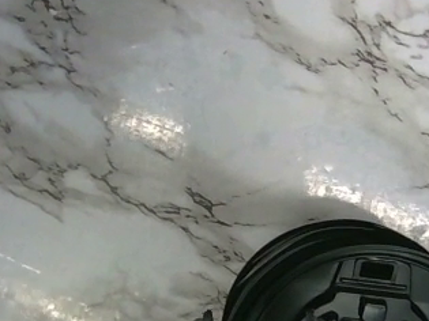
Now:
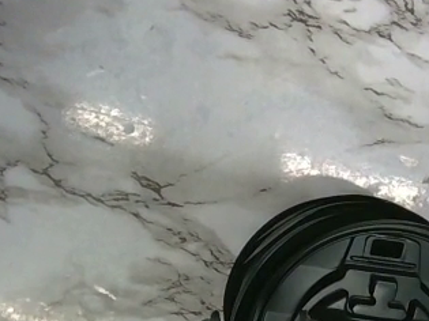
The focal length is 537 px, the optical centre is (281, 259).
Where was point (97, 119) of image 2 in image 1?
[160, 133]
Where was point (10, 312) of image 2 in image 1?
[50, 308]
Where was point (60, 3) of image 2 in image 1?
[141, 20]
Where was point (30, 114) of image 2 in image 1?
[97, 122]
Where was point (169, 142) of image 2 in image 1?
[227, 162]
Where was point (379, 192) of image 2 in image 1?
[423, 234]
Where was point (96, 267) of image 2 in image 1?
[139, 275]
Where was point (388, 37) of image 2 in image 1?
out of view
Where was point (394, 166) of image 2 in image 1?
out of view
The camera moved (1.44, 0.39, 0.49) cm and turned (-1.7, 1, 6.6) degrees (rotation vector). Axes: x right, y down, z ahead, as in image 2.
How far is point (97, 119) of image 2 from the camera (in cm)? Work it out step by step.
Match in image 1: (160, 133)
Lens distortion: small
With the camera's turn undone = (160, 133) rotated by (1.7, -1, -6.6) degrees = (134, 131)
Shift in x = 134 - 97 = 37 px
Pixels from centre = 134 - 281 = -147 px
Depth = (focal length × move right - pixels from centre × move ahead) / shift = (537 × 1.44 - (-147) × 0.49) / 37 = (773.28 - (-72.03)) / 37 = 845.31 / 37 = 22.8 cm
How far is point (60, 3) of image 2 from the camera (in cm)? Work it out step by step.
Match in image 1: (141, 20)
Lens distortion: small
With the camera's turn undone = (141, 20) rotated by (1.7, -1, -6.6) degrees = (101, 18)
Shift in x = 101 - 60 = 41 px
Pixels from centre = 101 - 281 = -180 px
Depth = (focal length × move right - pixels from centre × move ahead) / shift = (537 × 1.44 - (-180) × 0.49) / 41 = (773.28 - (-88.2)) / 41 = 861.48 / 41 = 21.0 cm
